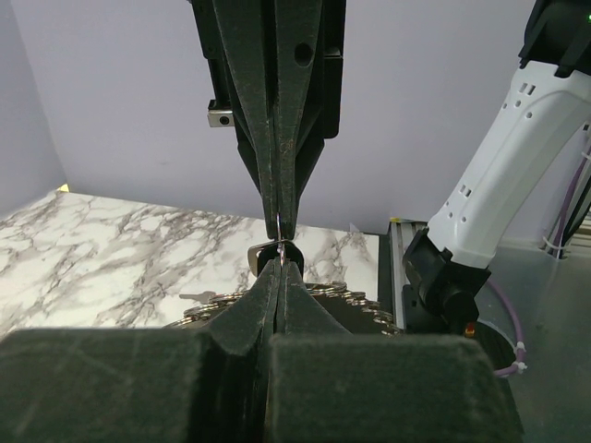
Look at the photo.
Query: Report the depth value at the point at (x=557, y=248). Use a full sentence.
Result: The distance between the lens and the point at (x=557, y=248) is 25.6 in.
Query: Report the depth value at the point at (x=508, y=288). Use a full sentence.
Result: The distance between the lens and the point at (x=508, y=288) is 22.5 in.
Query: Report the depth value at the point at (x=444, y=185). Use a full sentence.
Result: The distance between the lens and the point at (x=444, y=185) is 27.1 in.
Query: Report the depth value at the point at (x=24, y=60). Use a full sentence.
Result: The distance between the lens and the point at (x=24, y=60) is 27.1 in.
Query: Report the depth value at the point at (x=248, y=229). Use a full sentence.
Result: The distance between the lens and the point at (x=248, y=229) is 27.3 in.
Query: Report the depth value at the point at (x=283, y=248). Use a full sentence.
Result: The distance between the lens and the point at (x=283, y=248) is 6.4 in.
